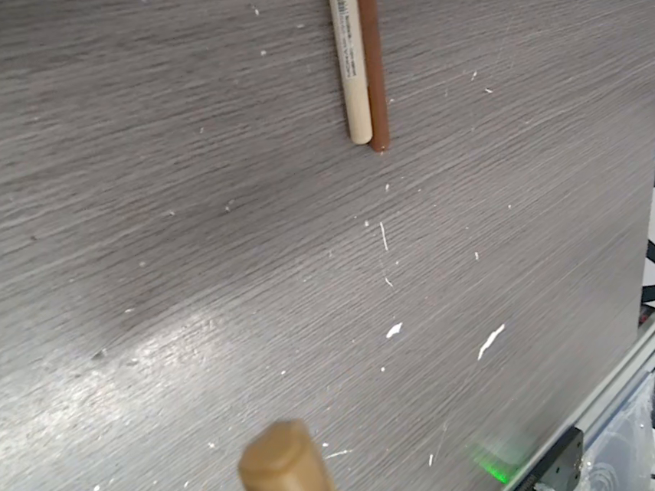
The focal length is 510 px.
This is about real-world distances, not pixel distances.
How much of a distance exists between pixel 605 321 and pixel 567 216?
163 mm

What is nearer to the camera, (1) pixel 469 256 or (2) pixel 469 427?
(1) pixel 469 256

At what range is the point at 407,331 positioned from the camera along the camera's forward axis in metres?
0.310

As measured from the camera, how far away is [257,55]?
0.673 feet

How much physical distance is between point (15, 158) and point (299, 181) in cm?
11.4

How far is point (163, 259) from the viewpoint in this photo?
0.647ft

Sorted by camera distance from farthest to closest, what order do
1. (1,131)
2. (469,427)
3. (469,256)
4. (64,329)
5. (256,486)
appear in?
(469,427) > (469,256) > (64,329) > (1,131) > (256,486)

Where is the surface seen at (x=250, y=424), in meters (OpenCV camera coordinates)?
(-0.037, 0.080, 0.244)

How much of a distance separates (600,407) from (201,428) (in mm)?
486

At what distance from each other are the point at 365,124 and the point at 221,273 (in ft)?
0.303

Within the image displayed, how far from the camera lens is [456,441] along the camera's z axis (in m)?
0.377

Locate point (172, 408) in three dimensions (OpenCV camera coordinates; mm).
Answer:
(-65, 65, 214)

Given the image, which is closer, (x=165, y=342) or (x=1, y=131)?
(x=1, y=131)

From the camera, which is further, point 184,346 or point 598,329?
point 598,329

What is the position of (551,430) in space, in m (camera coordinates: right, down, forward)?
(0.210, 0.164, 0.492)

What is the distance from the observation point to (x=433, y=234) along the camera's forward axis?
12.06 inches

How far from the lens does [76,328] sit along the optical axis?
0.593 feet

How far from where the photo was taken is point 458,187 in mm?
312

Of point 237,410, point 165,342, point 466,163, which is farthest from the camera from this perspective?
point 466,163

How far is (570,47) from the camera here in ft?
1.193

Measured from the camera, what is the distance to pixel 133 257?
0.189 m

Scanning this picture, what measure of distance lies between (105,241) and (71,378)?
4.8cm

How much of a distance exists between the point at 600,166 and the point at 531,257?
112 millimetres
